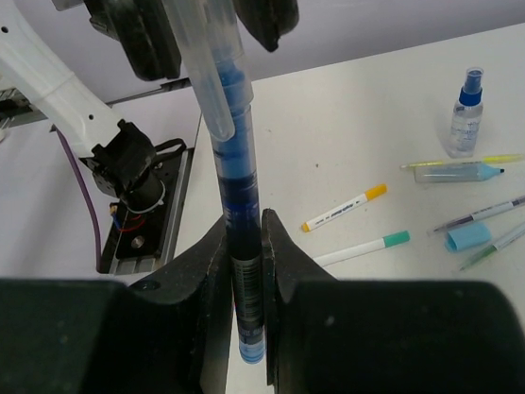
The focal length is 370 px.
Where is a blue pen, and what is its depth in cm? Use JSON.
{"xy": [473, 171], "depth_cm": 46.2}
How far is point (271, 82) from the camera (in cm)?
71.7
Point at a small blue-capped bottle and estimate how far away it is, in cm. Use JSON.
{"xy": [469, 107], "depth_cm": 42.8}
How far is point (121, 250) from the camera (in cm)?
53.6
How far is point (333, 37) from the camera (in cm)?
71.2
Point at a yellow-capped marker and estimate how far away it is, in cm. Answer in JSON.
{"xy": [379, 190], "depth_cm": 48.6}
